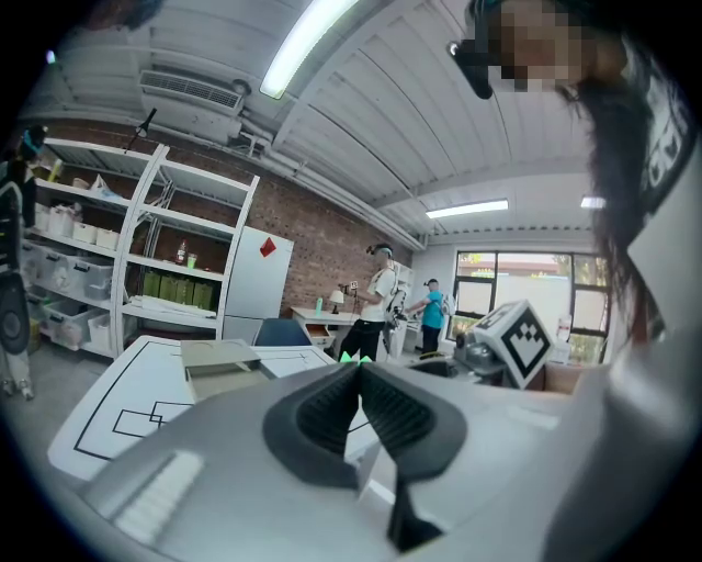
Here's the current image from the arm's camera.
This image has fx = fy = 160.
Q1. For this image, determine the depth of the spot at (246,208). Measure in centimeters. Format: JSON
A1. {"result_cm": 127.5}

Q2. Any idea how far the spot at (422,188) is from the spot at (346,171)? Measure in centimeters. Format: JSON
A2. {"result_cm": 119.2}

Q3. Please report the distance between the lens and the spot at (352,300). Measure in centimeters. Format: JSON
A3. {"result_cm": 304.5}

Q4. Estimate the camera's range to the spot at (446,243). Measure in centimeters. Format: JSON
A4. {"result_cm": 358.9}

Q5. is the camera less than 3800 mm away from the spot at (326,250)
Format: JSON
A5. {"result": true}

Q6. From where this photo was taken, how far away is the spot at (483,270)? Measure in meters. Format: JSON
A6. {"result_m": 3.189}

